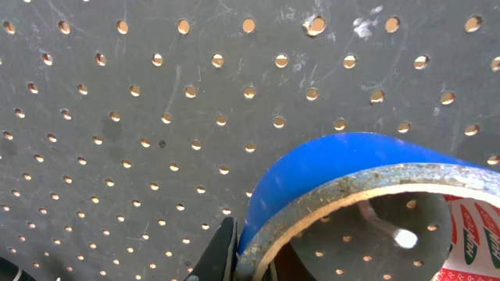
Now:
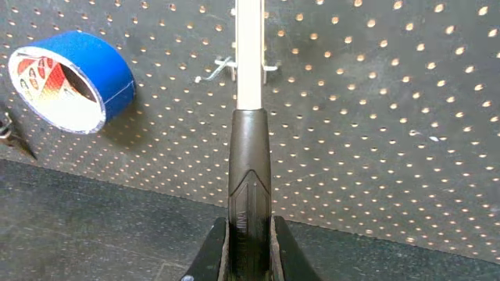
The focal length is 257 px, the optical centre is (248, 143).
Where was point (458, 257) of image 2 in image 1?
out of view
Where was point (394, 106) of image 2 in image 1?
out of view
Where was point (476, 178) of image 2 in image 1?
out of view
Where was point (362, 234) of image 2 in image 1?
out of view
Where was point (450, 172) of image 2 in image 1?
out of view
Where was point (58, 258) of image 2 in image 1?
out of view
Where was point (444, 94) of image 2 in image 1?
out of view
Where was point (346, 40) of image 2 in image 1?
out of view
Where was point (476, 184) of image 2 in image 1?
out of view
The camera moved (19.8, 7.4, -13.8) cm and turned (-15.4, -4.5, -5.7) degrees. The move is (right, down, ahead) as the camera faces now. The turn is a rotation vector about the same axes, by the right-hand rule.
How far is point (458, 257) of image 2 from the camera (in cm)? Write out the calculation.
Same point in image 1: out of view, so can't triangulate
Estimated depth ≈ 33.2 cm
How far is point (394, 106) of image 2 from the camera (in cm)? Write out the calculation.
Same point in image 1: out of view, so can't triangulate
Estimated depth ≈ 22.2 cm
